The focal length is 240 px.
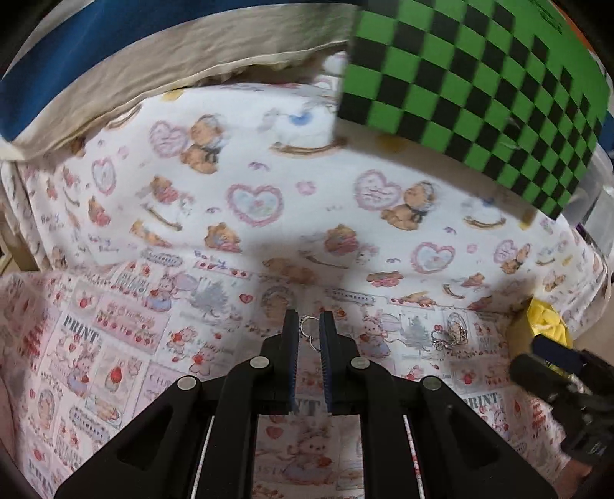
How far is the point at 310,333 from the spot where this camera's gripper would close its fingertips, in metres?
0.04

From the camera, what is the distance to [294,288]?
0.19 m

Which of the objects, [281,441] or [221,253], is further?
[221,253]

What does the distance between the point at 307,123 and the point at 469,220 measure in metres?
0.12

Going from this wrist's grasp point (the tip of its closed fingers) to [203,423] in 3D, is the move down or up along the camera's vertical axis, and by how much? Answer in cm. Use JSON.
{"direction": "down", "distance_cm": 2.2}

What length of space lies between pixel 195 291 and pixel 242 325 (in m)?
0.05

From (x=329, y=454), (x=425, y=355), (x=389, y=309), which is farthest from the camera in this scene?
(x=389, y=309)

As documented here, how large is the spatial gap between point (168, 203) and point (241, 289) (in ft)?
0.29

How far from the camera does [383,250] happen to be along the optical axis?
0.16 meters

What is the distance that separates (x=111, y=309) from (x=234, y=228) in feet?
0.42

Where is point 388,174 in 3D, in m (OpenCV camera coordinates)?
(0.046, -0.046, 0.121)

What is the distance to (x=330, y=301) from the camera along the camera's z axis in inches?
7.42

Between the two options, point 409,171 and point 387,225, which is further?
point 387,225

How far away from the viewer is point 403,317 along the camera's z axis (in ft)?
0.63

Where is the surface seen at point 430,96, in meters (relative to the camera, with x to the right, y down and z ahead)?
(0.053, -0.067, 0.072)

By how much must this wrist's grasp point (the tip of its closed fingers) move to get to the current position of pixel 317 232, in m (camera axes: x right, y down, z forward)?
(0.008, -0.050, 0.022)

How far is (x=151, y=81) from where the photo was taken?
9.1 centimetres

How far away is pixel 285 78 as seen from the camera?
14.2cm

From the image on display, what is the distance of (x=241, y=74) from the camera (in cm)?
12.2

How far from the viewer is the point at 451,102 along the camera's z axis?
7.1 centimetres

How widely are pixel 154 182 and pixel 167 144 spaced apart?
3.3 cm

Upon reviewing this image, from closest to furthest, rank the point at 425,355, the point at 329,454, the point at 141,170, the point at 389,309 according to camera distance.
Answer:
the point at 329,454 < the point at 141,170 < the point at 425,355 < the point at 389,309

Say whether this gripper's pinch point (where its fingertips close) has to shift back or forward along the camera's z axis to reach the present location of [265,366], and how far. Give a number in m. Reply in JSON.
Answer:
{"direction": "back", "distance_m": 0.056}

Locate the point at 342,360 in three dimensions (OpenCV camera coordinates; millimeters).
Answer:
(14, 39, 80)

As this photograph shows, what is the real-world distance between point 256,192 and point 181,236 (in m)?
0.08

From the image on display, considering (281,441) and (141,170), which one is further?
(141,170)

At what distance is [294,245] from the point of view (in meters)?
0.16
